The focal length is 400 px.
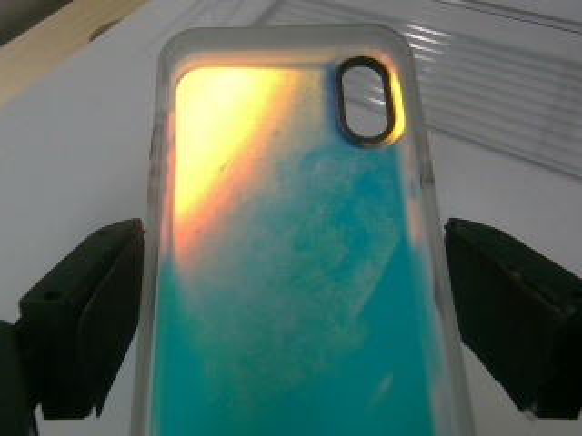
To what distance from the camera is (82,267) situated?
0.240 ft

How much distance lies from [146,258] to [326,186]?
0.045m

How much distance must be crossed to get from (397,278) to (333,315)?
0.64 inches

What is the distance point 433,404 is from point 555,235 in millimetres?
148

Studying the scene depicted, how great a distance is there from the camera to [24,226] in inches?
7.76

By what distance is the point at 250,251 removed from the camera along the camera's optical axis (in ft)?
0.289

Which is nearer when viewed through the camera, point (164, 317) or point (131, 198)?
point (164, 317)

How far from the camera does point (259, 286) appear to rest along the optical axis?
3.39 inches

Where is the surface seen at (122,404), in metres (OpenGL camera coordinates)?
(-0.068, -0.075, -0.152)

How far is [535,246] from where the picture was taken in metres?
0.190

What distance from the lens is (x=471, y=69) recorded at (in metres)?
0.256

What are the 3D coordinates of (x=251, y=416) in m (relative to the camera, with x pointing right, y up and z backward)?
(-0.008, -0.040, -0.079)

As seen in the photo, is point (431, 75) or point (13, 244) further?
point (431, 75)

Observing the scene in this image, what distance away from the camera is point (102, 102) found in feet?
0.809

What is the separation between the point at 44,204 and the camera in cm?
20.5

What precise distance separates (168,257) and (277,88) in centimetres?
5.0
